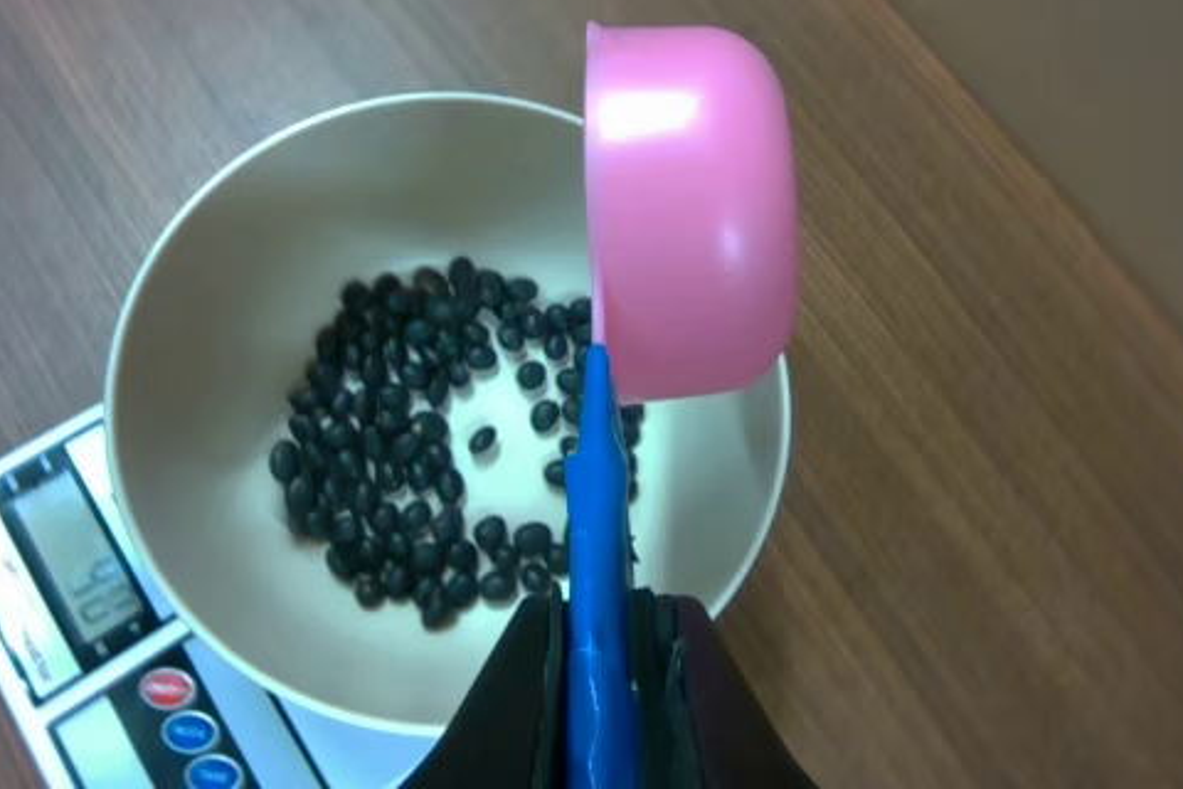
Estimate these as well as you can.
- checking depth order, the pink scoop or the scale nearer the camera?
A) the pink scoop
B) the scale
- A) the pink scoop
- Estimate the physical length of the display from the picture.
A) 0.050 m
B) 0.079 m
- A) 0.050 m
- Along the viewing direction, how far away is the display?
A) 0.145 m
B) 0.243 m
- B) 0.243 m
